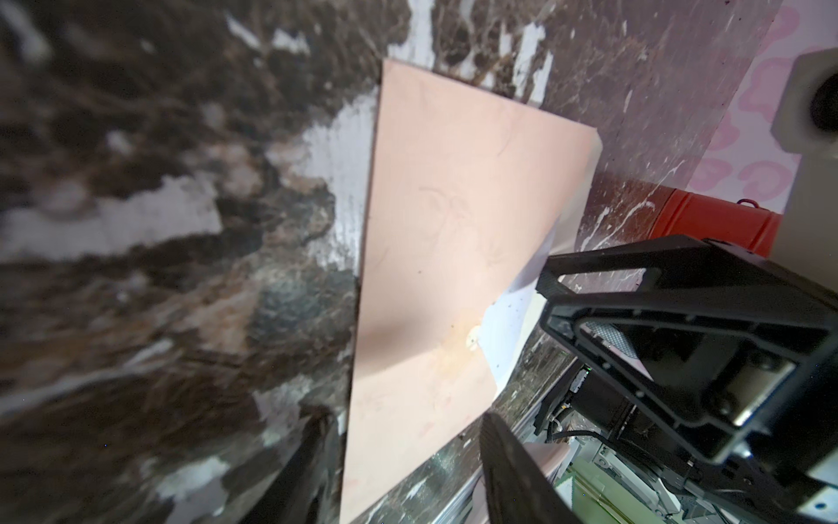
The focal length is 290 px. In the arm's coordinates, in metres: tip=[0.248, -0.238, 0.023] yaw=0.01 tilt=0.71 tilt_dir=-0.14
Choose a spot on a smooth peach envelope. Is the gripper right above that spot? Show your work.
Smooth peach envelope: at (478, 162)
Spot straight below the gripper: (374, 393)
Offset right in the picture ≈ 0.044 m
Offset up in the picture ≈ 0.070 m
Picture right, in the arm's axes = (cos(yaw), sin(yaw)) = (cos(0.01), sin(0.01)) = (1.000, 0.010)
Picture up, in the arm's axes = (-sin(yaw), cos(yaw)) = (-0.010, 1.000)
Move = offset right × picture right + offset up × picture up = 0.044 × (1.000, 0.010) + 0.070 × (-0.010, 1.000) = (0.043, 0.070) m
New position = tip + move = (0.248, -0.238) + (0.043, 0.070) = (0.291, -0.168) m
Length of the move = √(0.043² + 0.070²) = 0.082 m
Lined up (within 0.02 m)? 0.082 ≥ 0.02, so no
